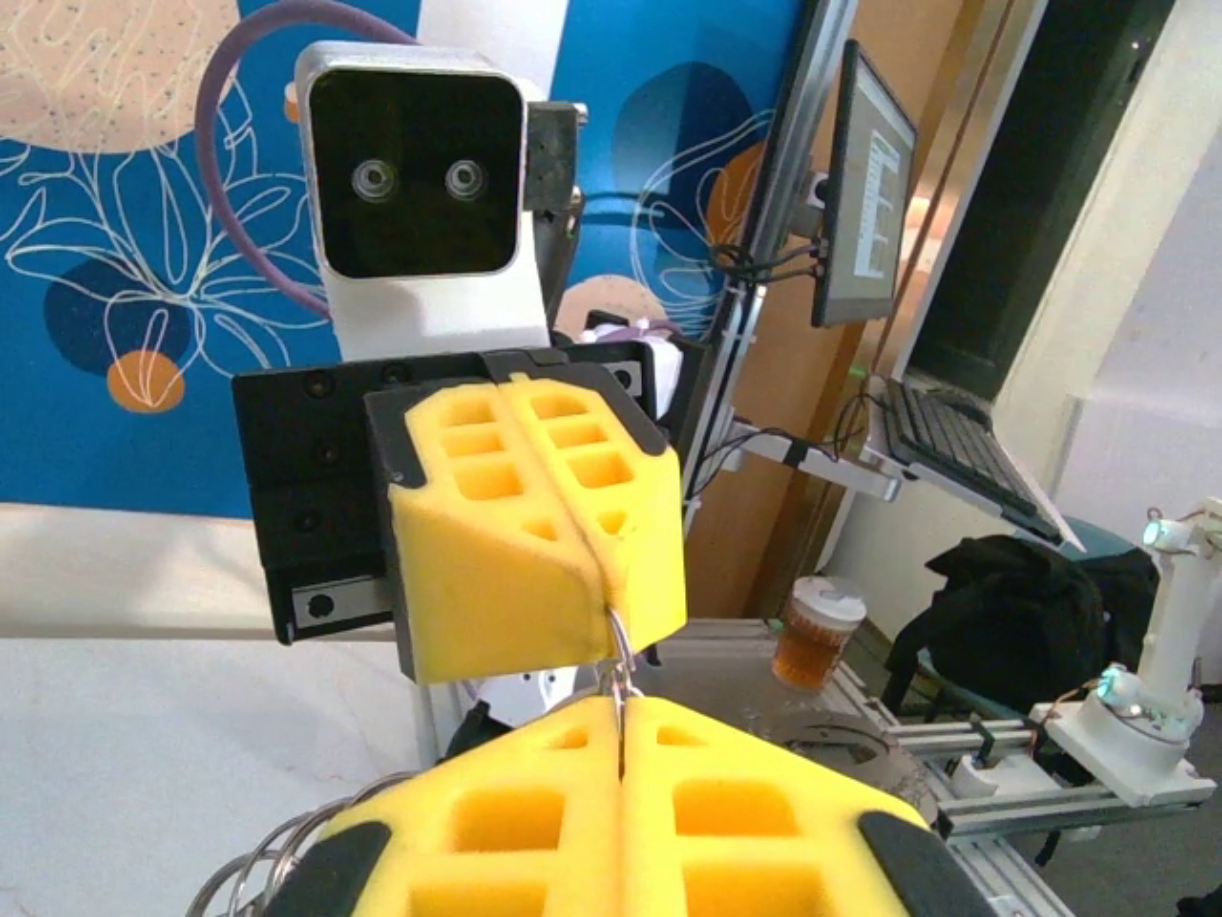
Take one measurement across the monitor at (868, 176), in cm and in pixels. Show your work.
Physical span: about 22.2 cm
Edge pixels: (849, 322), (881, 80)
Span in pixels = sqrt((881 - 849)^2 + (322 - 80)^2) = 244 px
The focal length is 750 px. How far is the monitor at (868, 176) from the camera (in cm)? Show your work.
Distance = focal length * physical span / span in pixels = 750 * 22.2 / 244 = 68.2 cm
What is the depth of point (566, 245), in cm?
26.1
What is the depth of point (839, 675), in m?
1.004
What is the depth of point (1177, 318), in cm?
199.9
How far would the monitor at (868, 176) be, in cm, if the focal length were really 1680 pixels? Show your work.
Distance = focal length * physical span / span in pixels = 1680 * 22.2 / 244 = 152.9 cm
